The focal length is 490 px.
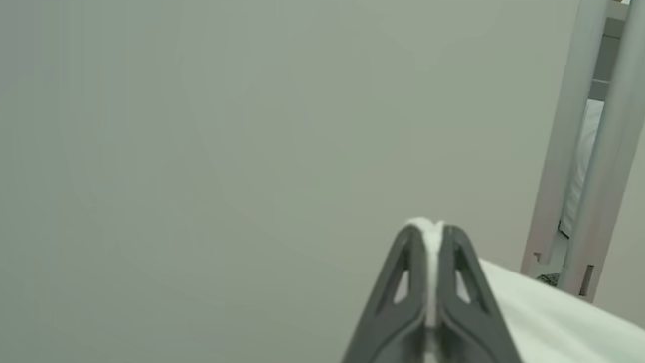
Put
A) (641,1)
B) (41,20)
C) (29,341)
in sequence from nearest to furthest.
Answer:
1. (641,1)
2. (41,20)
3. (29,341)

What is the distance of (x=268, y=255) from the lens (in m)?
0.486

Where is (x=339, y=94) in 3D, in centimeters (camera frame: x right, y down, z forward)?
(1.7, -7.9, 45.5)

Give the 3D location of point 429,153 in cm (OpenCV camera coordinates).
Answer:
(10.2, -2.7, 45.6)

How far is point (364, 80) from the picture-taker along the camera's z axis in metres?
0.451

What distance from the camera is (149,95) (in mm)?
470

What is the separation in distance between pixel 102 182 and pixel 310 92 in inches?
8.16

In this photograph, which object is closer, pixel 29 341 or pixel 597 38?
pixel 597 38

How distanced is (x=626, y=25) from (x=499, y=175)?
183 mm

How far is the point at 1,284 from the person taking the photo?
51.2cm

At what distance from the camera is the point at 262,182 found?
475 millimetres

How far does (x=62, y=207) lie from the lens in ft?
1.619

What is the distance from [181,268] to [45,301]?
136mm

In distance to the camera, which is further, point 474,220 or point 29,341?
point 29,341

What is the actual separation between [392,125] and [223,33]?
16.7 cm

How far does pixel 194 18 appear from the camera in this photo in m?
0.455

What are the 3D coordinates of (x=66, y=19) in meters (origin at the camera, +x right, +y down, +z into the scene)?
(-0.214, -0.137, 0.463)

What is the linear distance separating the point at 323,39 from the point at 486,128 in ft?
0.557

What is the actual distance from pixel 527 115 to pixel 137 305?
420 millimetres

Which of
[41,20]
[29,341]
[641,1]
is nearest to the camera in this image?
[641,1]

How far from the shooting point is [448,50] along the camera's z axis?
0.439 metres

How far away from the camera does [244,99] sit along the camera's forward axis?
0.463 m

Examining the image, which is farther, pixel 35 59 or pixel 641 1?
pixel 35 59
